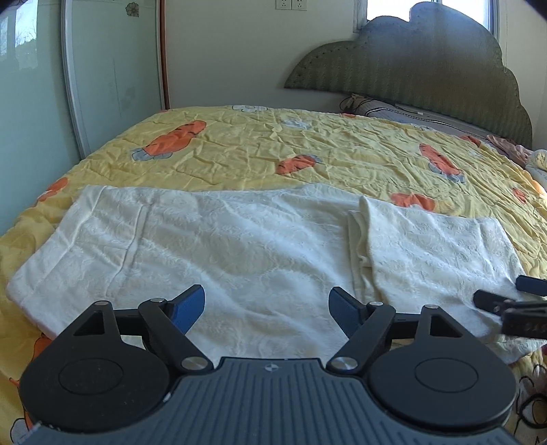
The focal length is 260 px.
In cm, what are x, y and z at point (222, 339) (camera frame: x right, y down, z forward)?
(-3.2, 7.2, 15.6)

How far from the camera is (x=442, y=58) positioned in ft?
3.350

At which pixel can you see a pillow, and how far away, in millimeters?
[392,109], 1041 millimeters

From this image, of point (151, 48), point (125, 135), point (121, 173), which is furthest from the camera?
point (151, 48)

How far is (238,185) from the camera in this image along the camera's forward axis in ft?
1.094

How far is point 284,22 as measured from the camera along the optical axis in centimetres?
106.8

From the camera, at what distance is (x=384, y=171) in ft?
1.337

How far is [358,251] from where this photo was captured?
0.754ft

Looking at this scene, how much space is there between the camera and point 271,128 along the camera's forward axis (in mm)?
537

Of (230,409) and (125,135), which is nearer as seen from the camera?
(230,409)

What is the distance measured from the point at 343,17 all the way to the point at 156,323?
1606 mm

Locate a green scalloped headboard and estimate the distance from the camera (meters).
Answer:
(427,68), 1.093 meters

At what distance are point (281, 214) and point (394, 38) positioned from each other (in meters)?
1.482

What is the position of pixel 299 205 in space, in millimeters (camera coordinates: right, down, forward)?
(32, -28, 283)

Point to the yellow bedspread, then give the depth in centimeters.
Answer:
(307, 150), 45.0 centimeters

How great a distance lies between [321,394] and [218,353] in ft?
0.380

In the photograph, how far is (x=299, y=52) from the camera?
1.173 metres

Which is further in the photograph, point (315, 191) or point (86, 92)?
point (86, 92)

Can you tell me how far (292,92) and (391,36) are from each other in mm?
715

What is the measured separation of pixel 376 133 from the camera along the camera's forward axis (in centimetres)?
58.5

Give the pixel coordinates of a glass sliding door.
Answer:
(51, 85)
